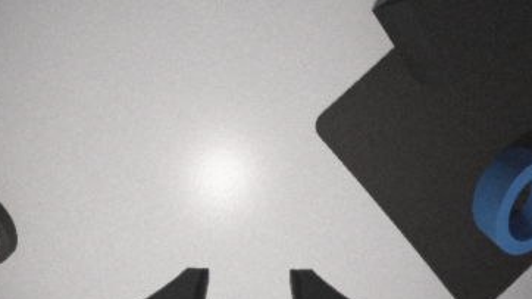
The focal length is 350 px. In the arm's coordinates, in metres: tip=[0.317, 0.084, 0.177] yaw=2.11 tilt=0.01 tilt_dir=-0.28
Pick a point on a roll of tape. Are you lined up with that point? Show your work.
Roll of tape: pixel (503, 192)
Spot straight below the gripper: (252, 132)
Offset right in the image ≈ 0.247 m
Offset up in the image ≈ -0.045 m
Image right, in the arm's axes = (cos(yaw), sin(yaw)) = (cos(2.11), sin(2.11)) = (-0.513, 0.858)
Image up, in the arm's axes = (-sin(yaw), cos(yaw)) = (-0.858, -0.513)
Move = offset right × image right + offset up × image up = 0.247 × (-0.513, 0.858) + (-0.045) × (-0.858, -0.513) = (-0.088, 0.235) m
Target = tip + move = (0.317, 0.084) + (-0.088, 0.235) = (0.229, 0.319) m
Distance to move = √((-0.088)² + 0.235²) = 0.251 m
Lined up (within 0.02 m)? 0.251 ≥ 0.02, so no
